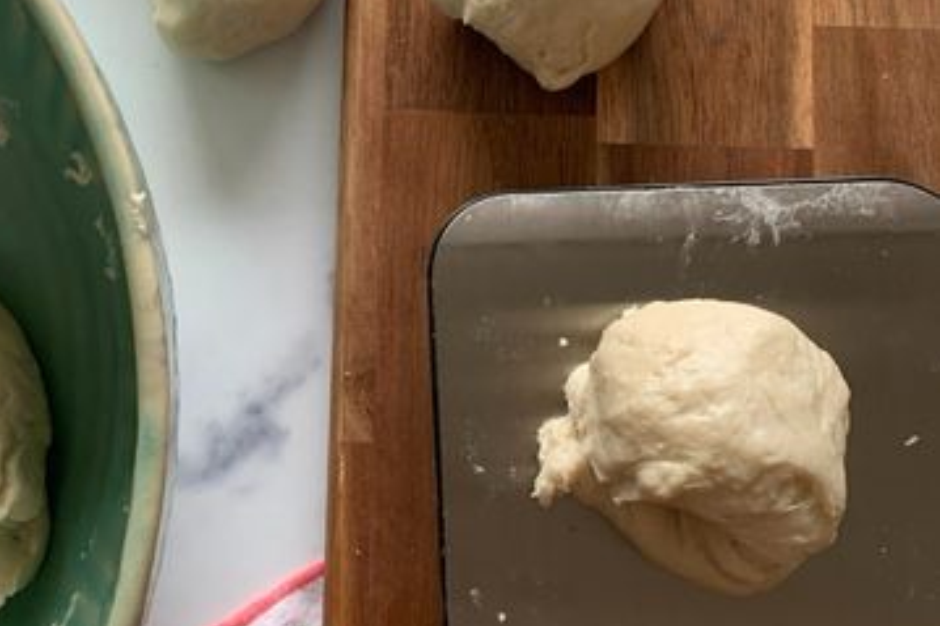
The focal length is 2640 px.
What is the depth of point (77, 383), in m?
0.659
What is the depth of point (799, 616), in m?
0.672
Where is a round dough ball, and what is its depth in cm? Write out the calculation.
Location: (705, 441)
Endpoints: (569, 378), (844, 504)
Size in the image = √((844 − 569)² + (504 − 378)²) = 302 px
Real size ≈ 7.4 cm
Depth = focal length × real size / size in the image = 2640 × 7.4 / 302 = 64.7 cm
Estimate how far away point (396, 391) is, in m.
0.692
